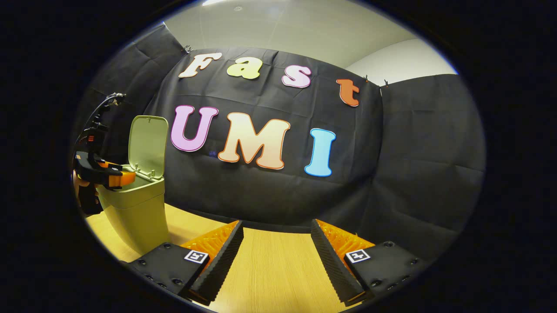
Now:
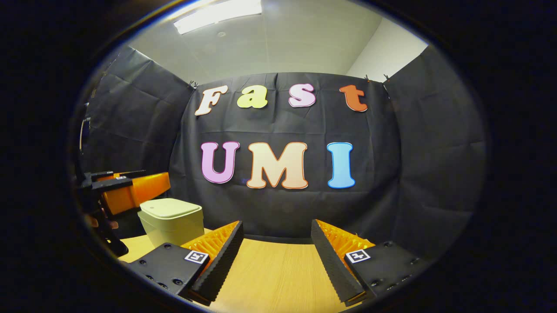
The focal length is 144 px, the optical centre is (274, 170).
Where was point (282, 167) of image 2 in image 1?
[259, 143]
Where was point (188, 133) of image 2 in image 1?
[165, 94]
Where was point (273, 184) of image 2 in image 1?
[247, 160]
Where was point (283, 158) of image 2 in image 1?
[262, 133]
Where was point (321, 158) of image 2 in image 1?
[302, 142]
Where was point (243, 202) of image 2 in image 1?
[209, 176]
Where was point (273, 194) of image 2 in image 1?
[245, 172]
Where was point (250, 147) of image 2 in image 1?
[230, 116]
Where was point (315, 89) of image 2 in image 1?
[312, 74]
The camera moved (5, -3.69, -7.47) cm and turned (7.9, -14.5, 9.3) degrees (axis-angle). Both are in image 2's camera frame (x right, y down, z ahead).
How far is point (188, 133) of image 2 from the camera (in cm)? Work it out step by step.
Match in image 1: (165, 94)
Lens distortion: too large to triangulate
Depth ≈ 97.2 cm
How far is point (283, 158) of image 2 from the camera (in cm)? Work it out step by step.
Match in image 1: (262, 133)
Lens distortion: too large to triangulate
Depth ≈ 84.7 cm
